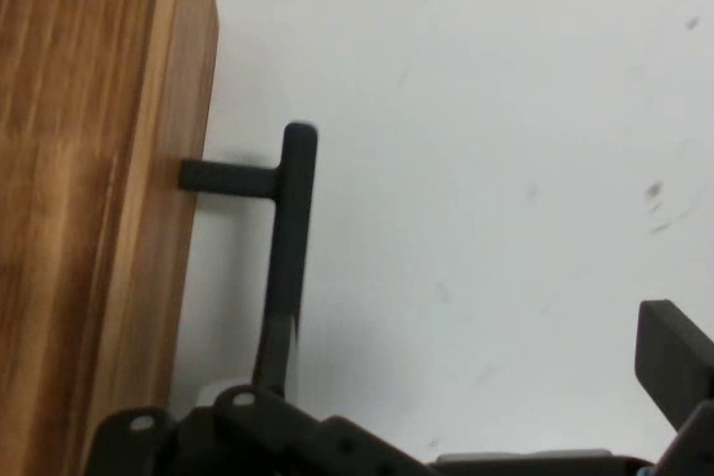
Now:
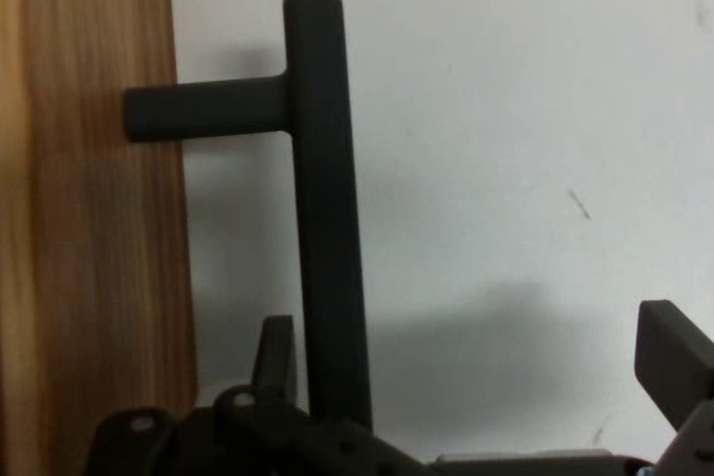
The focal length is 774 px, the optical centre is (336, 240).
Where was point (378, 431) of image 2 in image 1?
hidden
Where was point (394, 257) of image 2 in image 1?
[318, 303]
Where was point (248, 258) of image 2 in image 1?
[221, 286]
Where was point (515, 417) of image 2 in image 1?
[377, 423]
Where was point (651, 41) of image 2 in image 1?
[499, 201]
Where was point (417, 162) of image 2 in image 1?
[344, 245]
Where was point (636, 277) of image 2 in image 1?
[468, 345]
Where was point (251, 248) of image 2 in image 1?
[224, 280]
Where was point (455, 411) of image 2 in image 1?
[338, 412]
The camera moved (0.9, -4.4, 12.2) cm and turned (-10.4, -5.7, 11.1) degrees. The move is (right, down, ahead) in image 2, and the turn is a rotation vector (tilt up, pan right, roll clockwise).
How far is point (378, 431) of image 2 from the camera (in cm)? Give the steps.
Match in image 1: hidden, so can't triangulate
Depth ≈ 24.2 cm
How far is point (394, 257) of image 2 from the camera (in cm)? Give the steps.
Match in image 1: (318, 303)
Lens distortion: small
Corrected for the turn = (318, 303) rotated by (10.4, 5.7, -11.1) degrees = (394, 158)
Parallax in y = 158 − 257 = -99 px
Pixels from centre = 158 − 240 = -82 px
Depth = (focal length × move down − pixels from centre × move ahead) / parallax = (774 × (-4.4) − (-82) × 12.2) / (-99) = (-3405.6 − (-1000.4)) / (-99) = -2405.2 / (-99) = 24.3 cm
